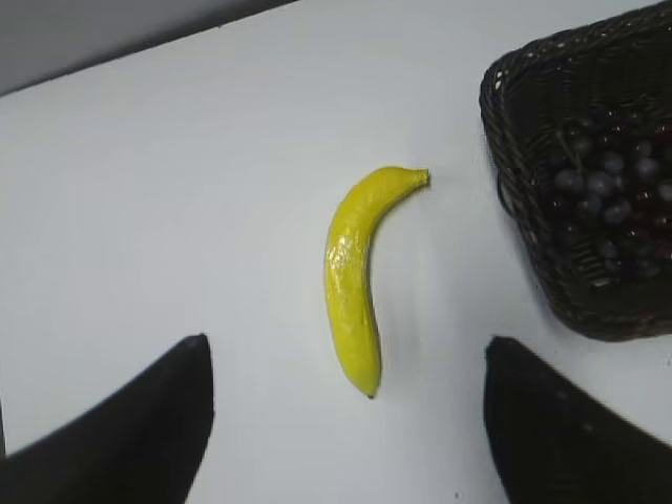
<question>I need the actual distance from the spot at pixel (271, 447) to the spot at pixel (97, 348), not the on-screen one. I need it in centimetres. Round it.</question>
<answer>17 centimetres</answer>
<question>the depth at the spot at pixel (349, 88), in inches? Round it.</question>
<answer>18 inches</answer>
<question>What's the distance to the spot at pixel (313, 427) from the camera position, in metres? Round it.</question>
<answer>0.41 metres</answer>
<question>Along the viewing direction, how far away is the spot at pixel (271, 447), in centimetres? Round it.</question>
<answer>41 centimetres</answer>
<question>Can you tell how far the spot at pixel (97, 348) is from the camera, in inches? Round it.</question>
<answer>17 inches</answer>
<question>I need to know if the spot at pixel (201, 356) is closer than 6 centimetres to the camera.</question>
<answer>no</answer>
